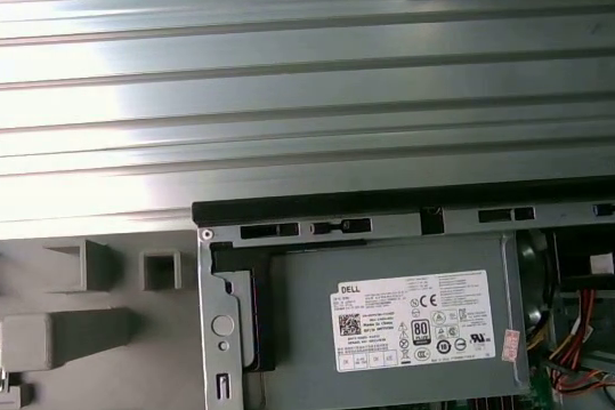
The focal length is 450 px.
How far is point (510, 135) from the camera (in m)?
0.387
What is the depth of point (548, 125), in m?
0.388
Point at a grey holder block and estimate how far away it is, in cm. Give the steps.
Position in the image: (35, 340)
Edge pixels: (64, 312), (68, 361)
Span in pixels = √((68 - 64)² + (361 - 312)²) = 49 px
True span ≈ 2.7 cm
Distance = focal length · true span / span in pixels = 450 · 2.7 / 49 = 24.8 cm
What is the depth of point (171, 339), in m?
0.367
